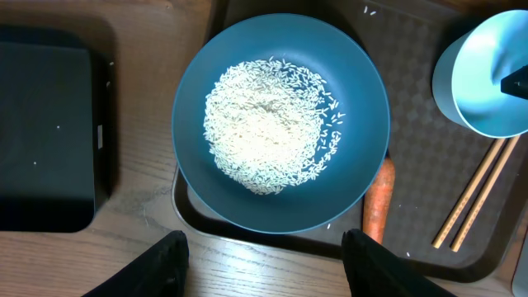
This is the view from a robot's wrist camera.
What's the left-right, up-down, front-back correction to get the jaws on the blue bowl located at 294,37?
[A] 2.8cm right / 5.5cm down / 21.2cm forward
[B] 2.8cm left / 5.5cm up / 21.2cm forward
[C] 2.8cm left / 5.5cm down / 21.2cm forward
[D] 2.8cm right / 5.5cm up / 21.2cm forward
Answer: D
Report the horizontal and vertical correction that brings the gripper in line with the black tray located at 404,35.
[A] 15.0cm right / 5.5cm down
[B] 15.0cm left / 5.5cm up
[C] 15.0cm right / 5.5cm up
[D] 15.0cm left / 5.5cm down
Answer: C
Tell me if the carrot is further right than the fingers.
[A] Yes
[B] No
Answer: A
Would a 40cm advance of the TCP along its approach vector fall short of the black tray located at 404,35?
[A] No
[B] Yes
Answer: A
Along the gripper's pointing direction, would the carrot lie beyond a 10cm advance?
[A] No
[B] Yes
Answer: B
